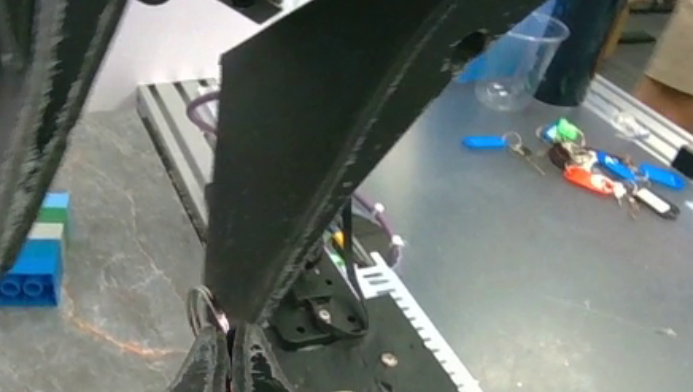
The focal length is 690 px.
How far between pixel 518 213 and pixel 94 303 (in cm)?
39.0

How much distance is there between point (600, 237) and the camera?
25.59 inches

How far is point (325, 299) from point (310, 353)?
0.049m

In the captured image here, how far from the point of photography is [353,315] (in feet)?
1.646

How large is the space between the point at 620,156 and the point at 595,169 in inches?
2.31

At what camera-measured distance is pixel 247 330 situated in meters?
0.136

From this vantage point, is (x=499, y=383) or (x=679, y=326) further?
(x=679, y=326)

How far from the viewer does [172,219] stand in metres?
0.567

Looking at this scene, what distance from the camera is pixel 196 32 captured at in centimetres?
75.3

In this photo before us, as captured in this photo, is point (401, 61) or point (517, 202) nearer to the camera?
point (401, 61)

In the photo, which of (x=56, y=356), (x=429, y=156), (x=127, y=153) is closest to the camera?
(x=56, y=356)

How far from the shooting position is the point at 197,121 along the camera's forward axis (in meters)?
0.696

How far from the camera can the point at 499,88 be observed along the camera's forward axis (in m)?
0.809

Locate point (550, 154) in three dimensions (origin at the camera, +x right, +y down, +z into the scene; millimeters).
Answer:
(206, -41, 755)

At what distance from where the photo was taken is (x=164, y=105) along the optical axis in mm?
717

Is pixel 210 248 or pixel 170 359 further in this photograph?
pixel 170 359

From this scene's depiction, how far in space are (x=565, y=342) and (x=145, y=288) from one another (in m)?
0.313

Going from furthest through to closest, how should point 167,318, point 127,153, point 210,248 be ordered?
point 127,153 → point 167,318 → point 210,248

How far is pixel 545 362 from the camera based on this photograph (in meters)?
0.508

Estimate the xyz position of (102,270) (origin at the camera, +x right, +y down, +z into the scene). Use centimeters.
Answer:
(-18.6, 5.6, 50.1)

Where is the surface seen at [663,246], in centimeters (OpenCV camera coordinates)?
(27.6, 4.7, 65.4)

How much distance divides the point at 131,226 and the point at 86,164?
104mm
